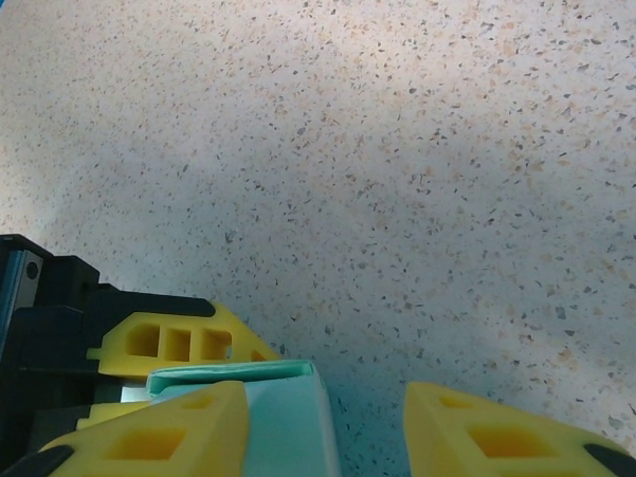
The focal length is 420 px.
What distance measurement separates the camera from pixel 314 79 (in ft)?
0.773

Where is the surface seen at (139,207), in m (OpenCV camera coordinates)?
(-0.122, -0.021, 0.281)

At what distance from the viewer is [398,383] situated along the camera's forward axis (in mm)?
177

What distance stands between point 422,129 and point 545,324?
0.102 m

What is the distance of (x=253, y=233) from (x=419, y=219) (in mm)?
92

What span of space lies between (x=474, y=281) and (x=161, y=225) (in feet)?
0.633

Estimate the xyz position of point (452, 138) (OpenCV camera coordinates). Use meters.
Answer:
(0.062, -0.046, 0.191)

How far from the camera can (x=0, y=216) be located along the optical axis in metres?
0.366

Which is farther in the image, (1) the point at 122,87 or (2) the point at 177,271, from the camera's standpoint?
(1) the point at 122,87

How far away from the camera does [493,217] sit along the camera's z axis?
175 mm

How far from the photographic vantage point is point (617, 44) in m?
0.168

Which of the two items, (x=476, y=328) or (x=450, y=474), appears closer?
(x=450, y=474)

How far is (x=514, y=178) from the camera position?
174 millimetres

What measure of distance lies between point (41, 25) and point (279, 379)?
0.477 m

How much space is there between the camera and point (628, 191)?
0.155 meters

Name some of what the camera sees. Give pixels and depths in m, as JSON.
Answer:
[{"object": "box", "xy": [285, 424], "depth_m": 0.094}]

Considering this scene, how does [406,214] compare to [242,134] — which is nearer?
[406,214]

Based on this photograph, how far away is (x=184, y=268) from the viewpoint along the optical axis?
0.818 feet
